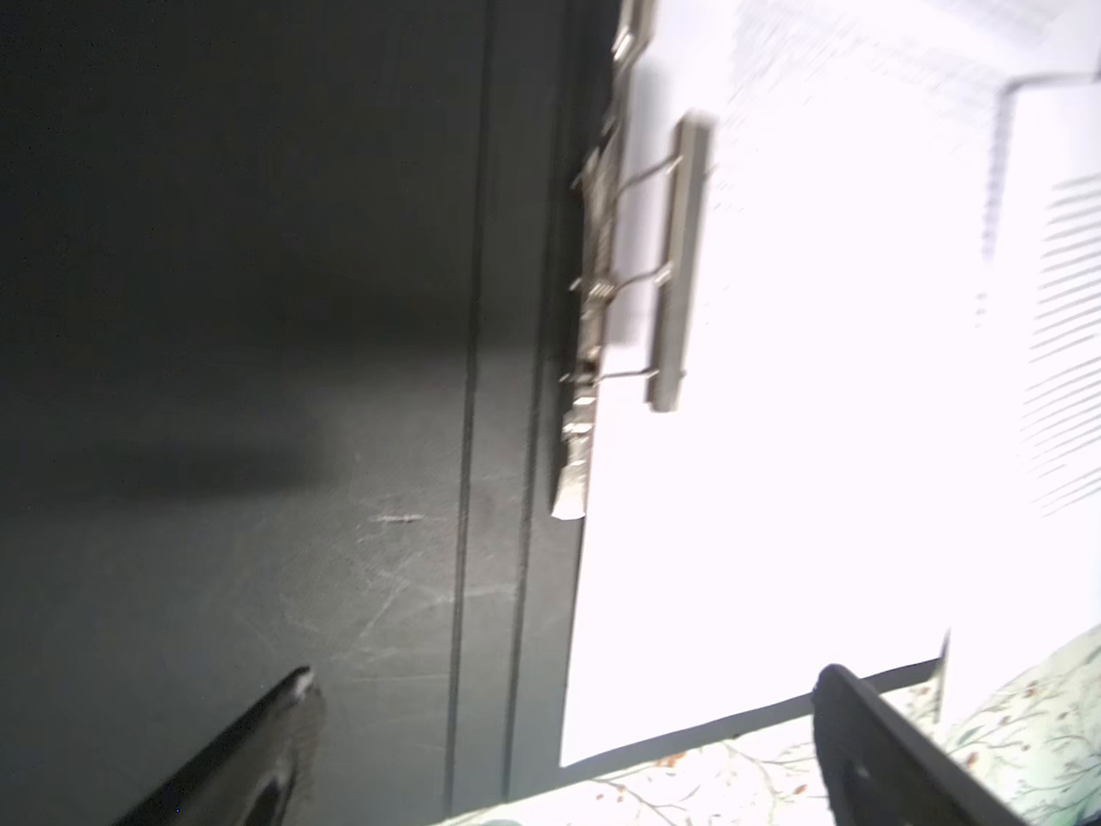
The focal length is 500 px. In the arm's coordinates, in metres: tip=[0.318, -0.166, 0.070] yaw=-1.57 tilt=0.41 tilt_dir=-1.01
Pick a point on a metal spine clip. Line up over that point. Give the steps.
Metal spine clip: pixel (598, 182)
Where the gripper would land: (487, 534)
Gap right in the picture ≈ 0.034 m
Gap up in the picture ≈ 0.096 m
Picture right, in the arm's axes = (cos(yaw), sin(yaw)) = (cos(-1.57), sin(-1.57)) = (0.001, -1.000)
Picture up, in the arm's axes = (-sin(yaw), cos(yaw)) = (1.000, 0.001)
Move = gap right × picture right + gap up × picture up = 0.034 × (0.001, -1.000) + 0.096 × (1.000, 0.001) = (0.096, -0.034) m
Target = tip + move = (0.318, -0.166) + (0.096, -0.034) = (0.414, -0.200) m
Distance to move = √(0.096² + (-0.034)²) = 0.102 m
Lined up before the move (within 0.02 m)? 0.102 ≥ 0.02, so no
